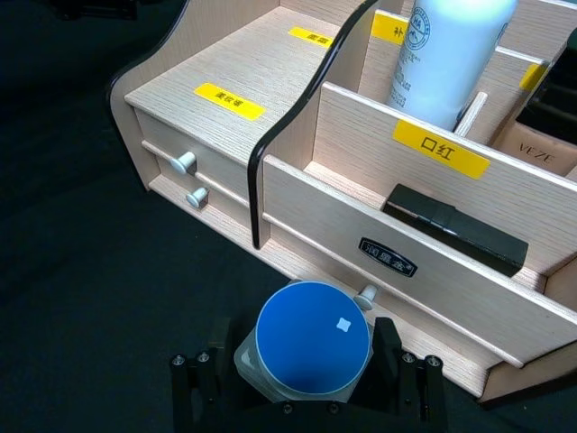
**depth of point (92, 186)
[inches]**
approximately 11.2 inches

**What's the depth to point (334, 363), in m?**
approximately 0.158 metres

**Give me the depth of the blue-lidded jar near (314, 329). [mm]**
approximately 167 millimetres

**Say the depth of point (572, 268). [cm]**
approximately 17.6 centimetres

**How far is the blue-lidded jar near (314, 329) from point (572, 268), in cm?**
approximately 13.4 centimetres

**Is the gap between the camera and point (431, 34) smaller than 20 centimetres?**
yes

